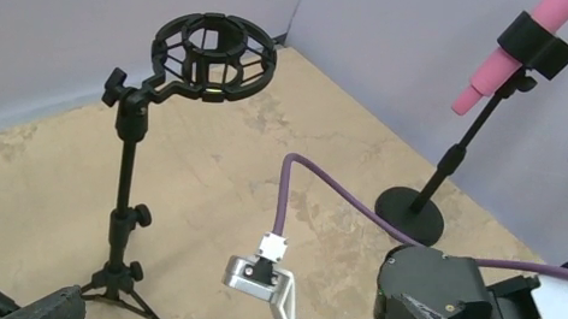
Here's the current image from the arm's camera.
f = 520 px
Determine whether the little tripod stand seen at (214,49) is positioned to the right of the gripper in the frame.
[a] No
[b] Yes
[a]
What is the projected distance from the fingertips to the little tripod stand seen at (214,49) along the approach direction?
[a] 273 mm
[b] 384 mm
[a]
